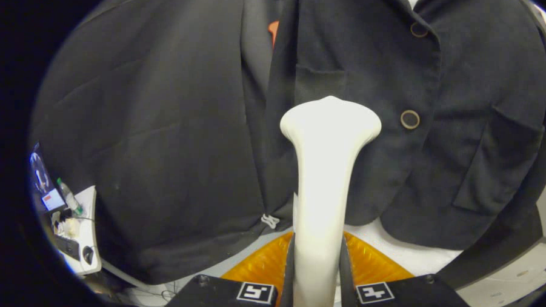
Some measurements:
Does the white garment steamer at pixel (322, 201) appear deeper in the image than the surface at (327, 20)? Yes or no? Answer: no
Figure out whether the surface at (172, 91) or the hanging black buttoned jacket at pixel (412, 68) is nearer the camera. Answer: the hanging black buttoned jacket at pixel (412, 68)
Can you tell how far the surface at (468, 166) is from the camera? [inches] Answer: roughly 5.0 in
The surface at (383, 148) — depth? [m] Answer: roughly 0.181 m
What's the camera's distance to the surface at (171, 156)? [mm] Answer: roughly 785 mm
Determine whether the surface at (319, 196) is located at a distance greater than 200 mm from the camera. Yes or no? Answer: no
